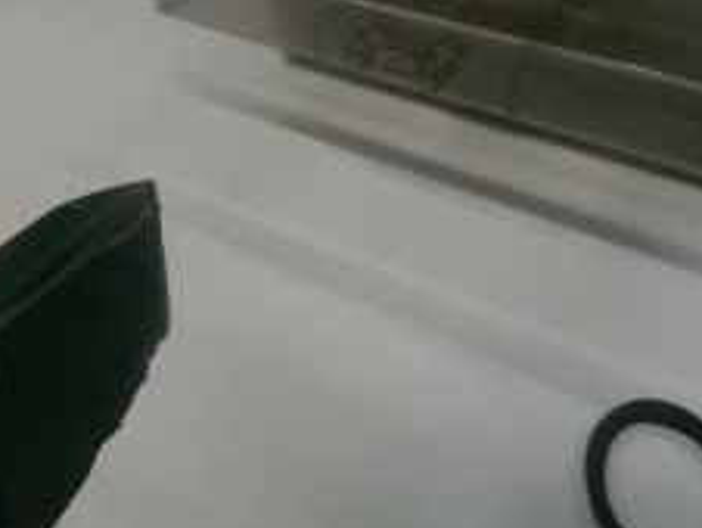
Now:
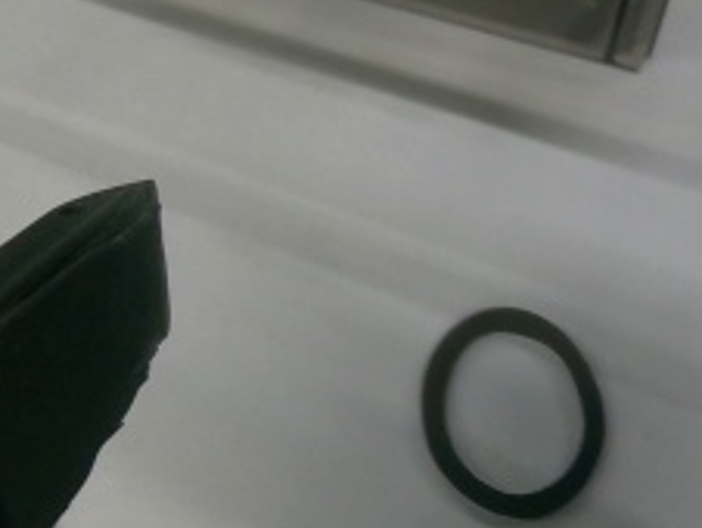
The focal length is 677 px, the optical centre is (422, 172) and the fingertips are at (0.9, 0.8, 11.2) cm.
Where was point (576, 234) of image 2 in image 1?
out of view
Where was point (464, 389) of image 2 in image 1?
[619, 472]
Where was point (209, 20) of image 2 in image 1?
[371, 144]
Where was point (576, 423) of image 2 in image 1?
out of view
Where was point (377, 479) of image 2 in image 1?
out of view
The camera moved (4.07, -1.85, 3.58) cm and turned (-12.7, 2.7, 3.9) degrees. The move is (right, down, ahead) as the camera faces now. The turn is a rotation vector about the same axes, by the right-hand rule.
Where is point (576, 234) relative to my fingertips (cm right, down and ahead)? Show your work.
In image 1: out of view, so can't triangulate
Depth ≈ 20.1 cm
Right of the camera = (x - centre x) × depth / focal length = (576 - 422) × 20.1 / 677 = 4.6 cm
Down from the camera = (y - centre y) × depth / focal length = (234 - 172) × 20.1 / 677 = 1.8 cm
Offset = (right, down, depth) - fingertips = (4.6, 1.8, 20.1) - (0.9, 0.8, 11.2) = (3.7, 1.0, 8.9) cm
Is that point where the fingertips would close? no
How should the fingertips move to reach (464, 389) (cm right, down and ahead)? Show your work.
In image 1: (619, 472)
Lens distortion: small
Without the rotation = (619, 472) rotated by (12.7, -2.7, -3.9) degrees = (587, 292)
Disparity in x = 587 - 464 = 123 px
Pixels from centre = 587 - 422 = 165 px
Depth = (focal length × move right - pixels from centre × move ahead) / disparity = (677 × 4.07 - 165 × 3.58) / 123 = (2755.39 - 590.7) / 123 = 2164.69 / 123 = 17.6 cm
Right of the camera = (x - centre x) × depth / focal length = (464 - 422) × 17.6 / 677 = 1.1 cm
Down from the camera = (y - centre y) × depth / focal length = (389 - 172) × 17.6 / 677 = 5.6 cm
Offset = (right, down, depth) - fingertips = (1.1, 5.6, 17.6) - (0.9, 0.8, 11.2) = (0.2, 4.8, 6.4) cm
Is that point where the fingertips would close? no
